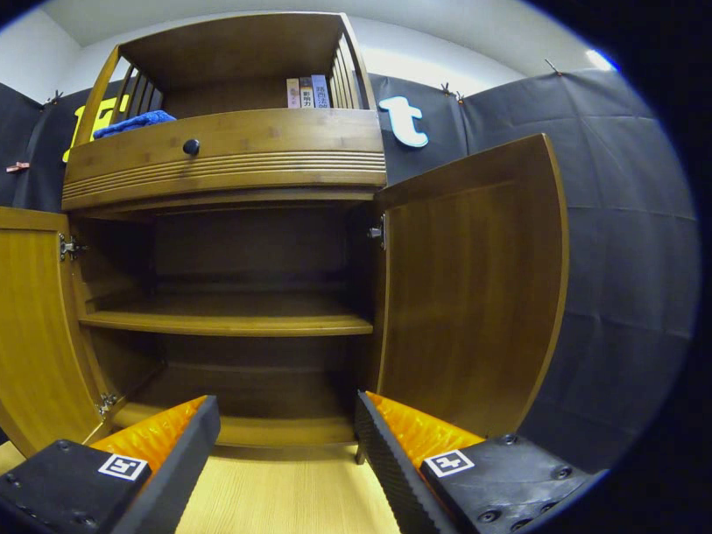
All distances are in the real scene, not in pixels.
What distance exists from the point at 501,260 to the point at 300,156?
0.312 m

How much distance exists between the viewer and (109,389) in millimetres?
373

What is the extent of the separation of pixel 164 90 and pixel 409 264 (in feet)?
3.228

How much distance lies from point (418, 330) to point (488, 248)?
6.15 inches

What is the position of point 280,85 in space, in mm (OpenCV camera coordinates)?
(-198, -683, 722)

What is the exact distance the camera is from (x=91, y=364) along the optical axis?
0.334m

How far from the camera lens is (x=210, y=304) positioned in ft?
1.751

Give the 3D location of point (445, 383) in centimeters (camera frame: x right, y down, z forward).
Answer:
(10.2, 13.6, 26.7)

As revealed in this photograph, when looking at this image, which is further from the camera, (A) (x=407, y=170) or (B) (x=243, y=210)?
(A) (x=407, y=170)

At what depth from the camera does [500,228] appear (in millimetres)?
200

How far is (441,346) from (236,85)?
990mm

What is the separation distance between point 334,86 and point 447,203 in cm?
71.3

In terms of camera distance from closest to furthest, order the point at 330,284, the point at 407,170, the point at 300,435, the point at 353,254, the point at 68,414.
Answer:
1. the point at 68,414
2. the point at 300,435
3. the point at 353,254
4. the point at 330,284
5. the point at 407,170

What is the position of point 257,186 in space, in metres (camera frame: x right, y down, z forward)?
(-0.136, -0.132, 0.369)

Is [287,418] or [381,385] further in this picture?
[287,418]

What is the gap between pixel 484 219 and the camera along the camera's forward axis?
0.216 metres

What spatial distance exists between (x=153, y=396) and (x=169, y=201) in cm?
56.7

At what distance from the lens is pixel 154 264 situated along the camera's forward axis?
2.184ft

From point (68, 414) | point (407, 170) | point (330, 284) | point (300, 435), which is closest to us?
point (68, 414)

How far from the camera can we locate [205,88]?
66.3cm

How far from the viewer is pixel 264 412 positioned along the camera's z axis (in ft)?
1.792

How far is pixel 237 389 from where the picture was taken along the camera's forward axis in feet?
2.092

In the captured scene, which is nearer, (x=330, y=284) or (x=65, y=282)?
(x=65, y=282)
